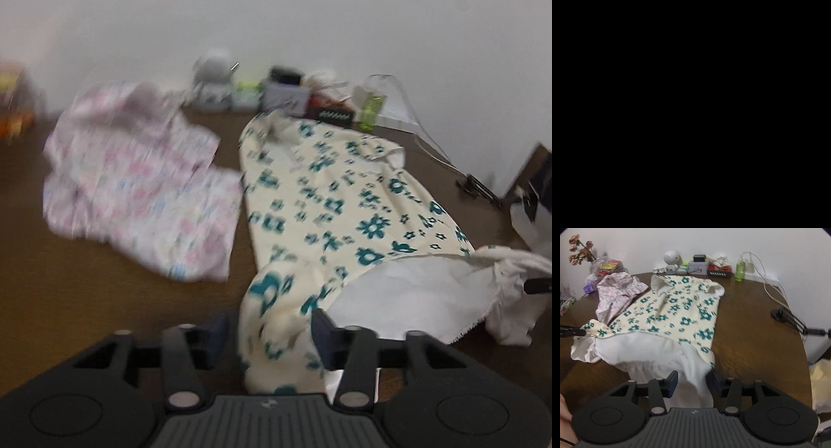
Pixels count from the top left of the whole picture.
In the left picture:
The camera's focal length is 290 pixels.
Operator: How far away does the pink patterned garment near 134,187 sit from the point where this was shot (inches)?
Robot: Maybe 10in.
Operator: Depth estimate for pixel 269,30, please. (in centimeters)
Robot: I'd estimate 53cm.
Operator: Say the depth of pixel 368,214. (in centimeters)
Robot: It's 35cm away.
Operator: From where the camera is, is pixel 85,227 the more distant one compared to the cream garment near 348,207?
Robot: No
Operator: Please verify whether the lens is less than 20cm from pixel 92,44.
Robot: No
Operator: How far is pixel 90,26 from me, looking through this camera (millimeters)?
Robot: It's 403mm away.
